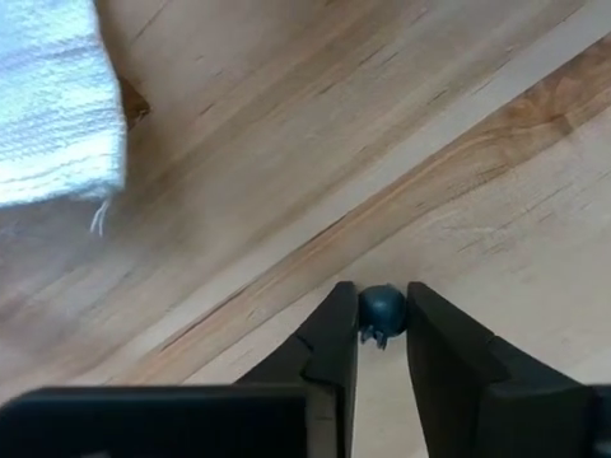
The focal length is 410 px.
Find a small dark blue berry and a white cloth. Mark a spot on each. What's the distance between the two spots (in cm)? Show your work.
Small dark blue berry: at (382, 303), depth: about 10.0 cm
White cloth: at (32, 115), depth: about 7.4 cm
Difference across the image: about 7.6 cm
Depth difference = 10.0 - 7.4 = 2.6 cm
Total distance = sqrt(difference across the image^2 + depth difference^2) = sqrt(7.6^2 + 2.6^2) = 8.0 cm
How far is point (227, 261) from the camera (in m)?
0.100
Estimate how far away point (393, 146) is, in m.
0.092
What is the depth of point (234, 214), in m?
0.096
